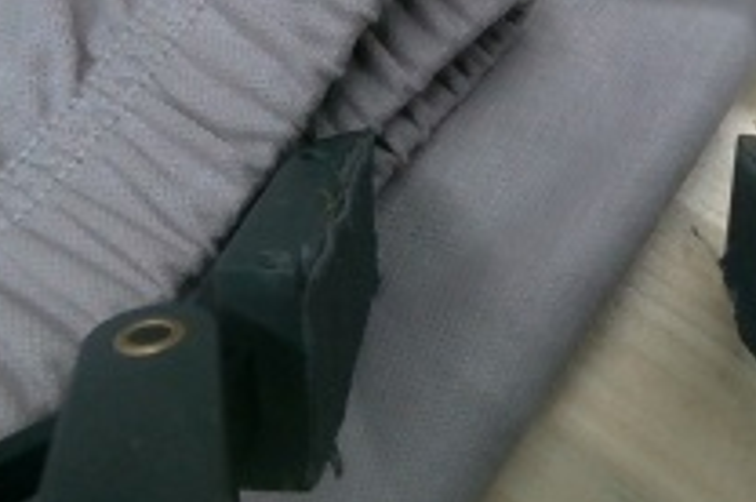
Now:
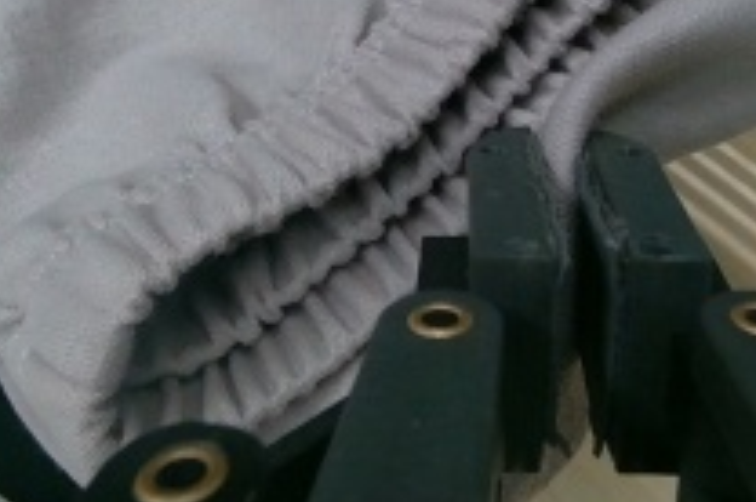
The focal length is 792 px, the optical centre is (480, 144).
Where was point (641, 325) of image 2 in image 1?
on the gripper
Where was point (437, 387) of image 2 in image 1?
on the gripper
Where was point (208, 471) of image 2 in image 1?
on the gripper
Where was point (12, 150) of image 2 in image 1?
out of view
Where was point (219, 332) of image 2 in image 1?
out of view
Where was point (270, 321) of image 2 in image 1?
out of view
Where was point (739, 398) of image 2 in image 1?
on the gripper
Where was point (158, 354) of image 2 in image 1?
out of view
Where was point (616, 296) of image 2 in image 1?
on the gripper
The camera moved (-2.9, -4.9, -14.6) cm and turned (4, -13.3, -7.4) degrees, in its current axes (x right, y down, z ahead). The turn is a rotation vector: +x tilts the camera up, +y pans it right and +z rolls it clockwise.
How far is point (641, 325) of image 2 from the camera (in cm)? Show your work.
Match in image 1: it moves with the camera, so can't triangulate
Depth by eye ~ 7.8 cm
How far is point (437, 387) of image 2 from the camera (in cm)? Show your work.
Match in image 1: it moves with the camera, so can't triangulate
Depth by eye ~ 6.3 cm
